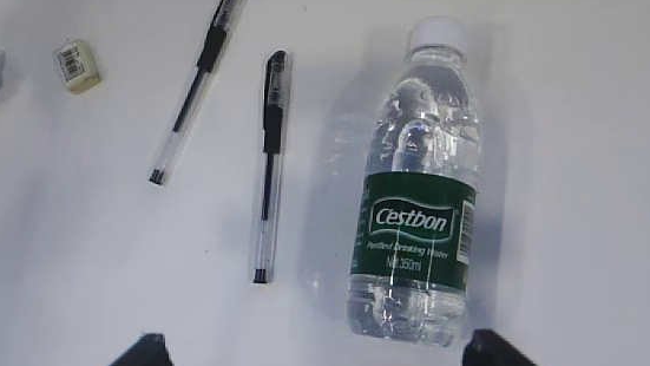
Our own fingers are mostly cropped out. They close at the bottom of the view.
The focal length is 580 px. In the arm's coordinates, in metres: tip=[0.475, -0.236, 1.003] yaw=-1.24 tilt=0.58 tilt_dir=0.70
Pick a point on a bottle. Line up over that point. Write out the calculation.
Bottle: at (408, 267)
Going straight down, the gripper lands at: (384, 318)
Error right in the image ≈ 0.013 m
Error up in the image ≈ 0.024 m
Image right, in the arm's axes = (cos(yaw), sin(yaw)) = (cos(-1.24), sin(-1.24)) = (0.325, -0.946)
Image up, in the arm's axes = (-sin(yaw), cos(yaw)) = (0.946, 0.325)
Move = error right × image right + error up × image up = 0.013 × (0.325, -0.946) + 0.024 × (0.946, 0.325) = (0.027, -0.004) m
Goal = tip + move = (0.475, -0.236) + (0.027, -0.004) = (0.502, -0.240) m
Length of the move = √(0.027² + (-0.004)²) = 0.027 m
Lined up already (within 0.02 m)? 0.027 ≥ 0.02, so no
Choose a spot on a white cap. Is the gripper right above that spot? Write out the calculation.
White cap: at (438, 31)
Going straight down, the gripper lands at: (384, 318)
Error right in the image ≈ 0.029 m
Error up in the image ≈ 0.153 m
Image right, in the arm's axes = (cos(yaw), sin(yaw)) = (cos(-1.24), sin(-1.24)) = (0.325, -0.946)
Image up, in the arm's axes = (-sin(yaw), cos(yaw)) = (0.946, 0.325)
Move = error right × image right + error up × image up = 0.029 × (0.325, -0.946) + 0.153 × (0.946, 0.325) = (0.154, 0.022) m
Goal = tip + move = (0.475, -0.236) + (0.154, 0.022) = (0.629, -0.214) m
Length of the move = √(0.154² + 0.022²) = 0.156 m
Lined up (within 0.02 m)? 0.156 ≥ 0.02, so no
